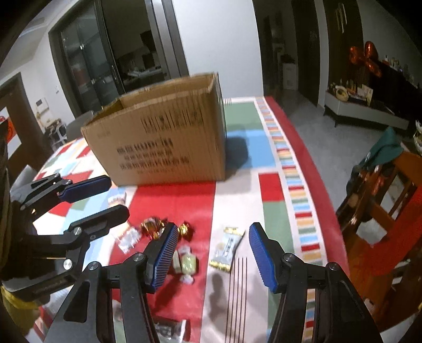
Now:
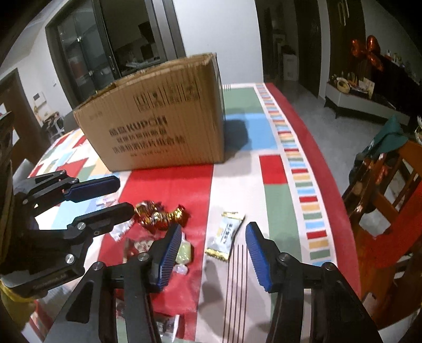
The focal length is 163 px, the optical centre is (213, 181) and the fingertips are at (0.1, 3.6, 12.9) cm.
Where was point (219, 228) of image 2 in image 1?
[221, 243]
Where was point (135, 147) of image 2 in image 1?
[142, 165]
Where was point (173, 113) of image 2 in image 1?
[179, 136]
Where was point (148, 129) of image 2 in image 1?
[154, 150]
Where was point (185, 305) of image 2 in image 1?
[191, 311]
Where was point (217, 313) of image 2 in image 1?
[220, 318]
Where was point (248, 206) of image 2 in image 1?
[247, 222]
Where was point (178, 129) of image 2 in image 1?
[183, 151]
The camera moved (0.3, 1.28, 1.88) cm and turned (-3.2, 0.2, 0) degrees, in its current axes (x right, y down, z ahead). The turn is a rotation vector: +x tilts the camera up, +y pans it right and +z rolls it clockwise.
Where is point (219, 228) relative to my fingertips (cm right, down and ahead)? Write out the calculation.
Match in image 1: (221, 243)
Lens distortion: small
Corrected for the turn = (221, 243) rotated by (3.2, -0.2, 0) degrees = (220, 233)
Disparity in y = 233 - 228 = 5 px, too small to triangulate
Depth ~ 17.4 cm
Right of the camera ~ 0.7 cm
Down from the camera ~ 5.2 cm
Offset = (right, down, depth) - fingertips = (0.7, 5.2, 17.4) - (0.1, 3.6, 12.9) = (0.6, 1.6, 4.5) cm
Between the fingers? no
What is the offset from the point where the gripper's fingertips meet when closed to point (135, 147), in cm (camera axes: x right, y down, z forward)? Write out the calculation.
Match in image 1: (142, 165)
Lens distortion: too large to triangulate
Depth ~ 23.2 cm
Right of the camera ~ -12.3 cm
Down from the camera ~ -5.4 cm
Offset = (right, down, depth) - fingertips = (-12.3, -5.4, 23.2) - (0.1, 3.6, 12.9) = (-12.4, -9.0, 10.3) cm
Between the fingers? no
